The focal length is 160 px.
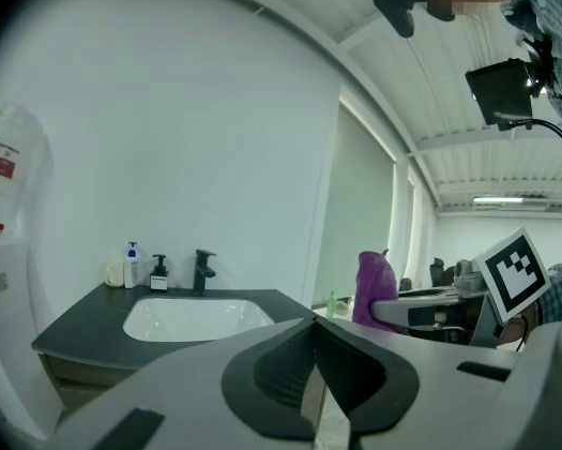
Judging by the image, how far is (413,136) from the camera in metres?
1.943

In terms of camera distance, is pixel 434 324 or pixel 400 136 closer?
pixel 434 324

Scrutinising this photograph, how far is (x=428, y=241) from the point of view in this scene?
2.980m

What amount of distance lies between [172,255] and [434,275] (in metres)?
3.758

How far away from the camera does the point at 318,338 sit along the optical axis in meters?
0.089

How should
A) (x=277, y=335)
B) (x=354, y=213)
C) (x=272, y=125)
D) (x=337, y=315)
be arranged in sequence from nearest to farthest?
(x=277, y=335) < (x=272, y=125) < (x=337, y=315) < (x=354, y=213)

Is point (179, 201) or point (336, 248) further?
point (336, 248)

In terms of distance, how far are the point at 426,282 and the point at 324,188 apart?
3998 millimetres

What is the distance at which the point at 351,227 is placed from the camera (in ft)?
5.091

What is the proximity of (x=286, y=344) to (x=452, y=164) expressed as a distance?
13.276 ft

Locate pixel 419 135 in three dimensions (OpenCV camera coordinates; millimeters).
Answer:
(2127, -1505, 1862)

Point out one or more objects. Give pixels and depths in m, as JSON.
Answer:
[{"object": "basin", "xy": [191, 317], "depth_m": 0.530}, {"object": "purple cloth", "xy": [374, 288], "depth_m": 0.165}]

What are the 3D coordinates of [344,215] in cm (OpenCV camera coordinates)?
(60.8, -9.5, 148.9)

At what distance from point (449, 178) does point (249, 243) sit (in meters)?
4.356

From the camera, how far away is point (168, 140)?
2.144 feet

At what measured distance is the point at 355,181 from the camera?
161.0cm

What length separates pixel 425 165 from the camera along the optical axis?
90.69 inches

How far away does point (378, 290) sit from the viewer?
0.162 meters
